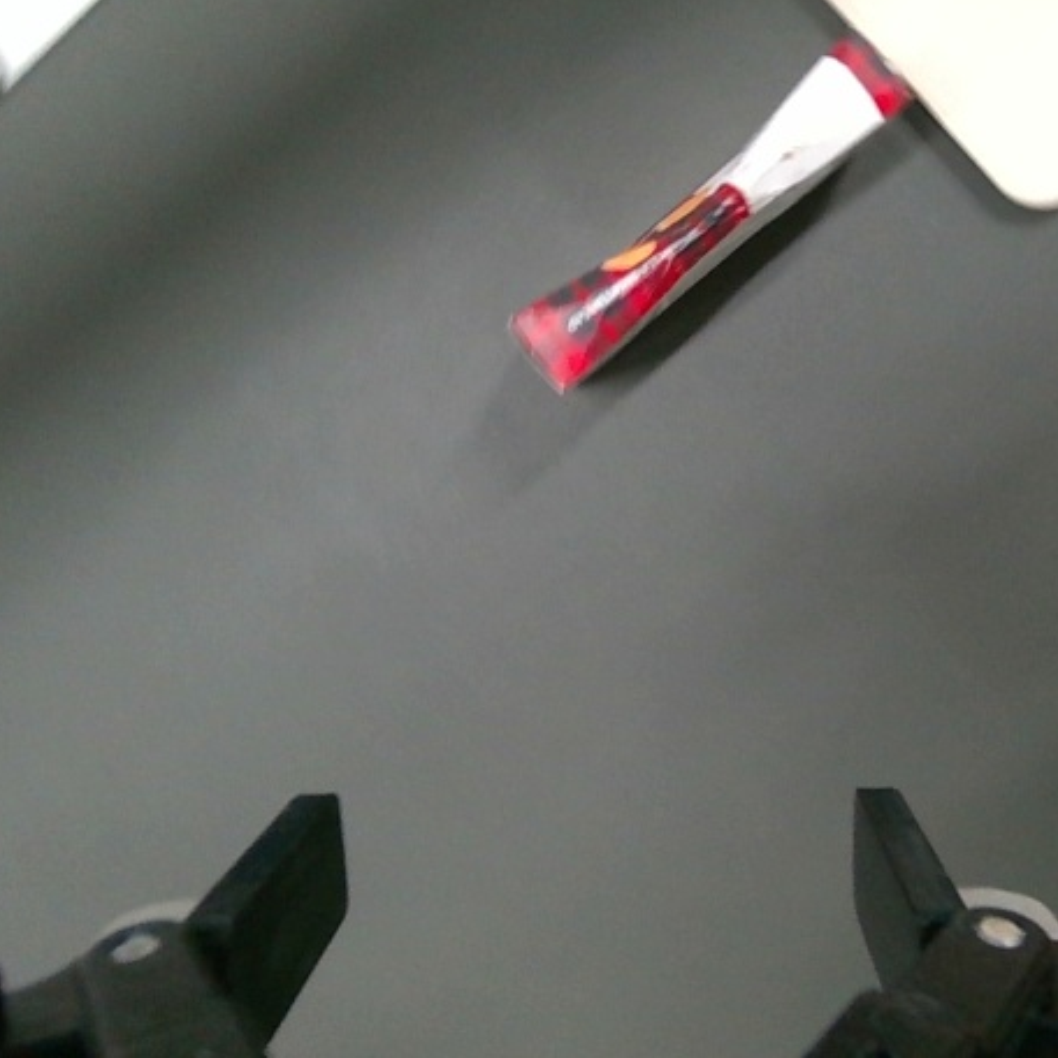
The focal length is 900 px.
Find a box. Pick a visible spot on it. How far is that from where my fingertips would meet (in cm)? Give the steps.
Where the fingertips would meet: pixel (591, 801), depth ≈ 16.3 cm
Box: pixel (699, 223), depth ≈ 40.0 cm
Ahead = object depth − fingertip depth = 40.0 − 16.3 = 23.7 cm
Right of the fingertips ≈ 3.0 cm
Down from the fingertips ≈ -18.1 cm
Straight-line distance = √(ahead² + right² + down²) = √(23.7² + 3.0² + (-18.1)²) = 30.0 cm
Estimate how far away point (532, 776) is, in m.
0.535
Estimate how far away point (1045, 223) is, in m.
0.506
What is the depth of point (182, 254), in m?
0.499
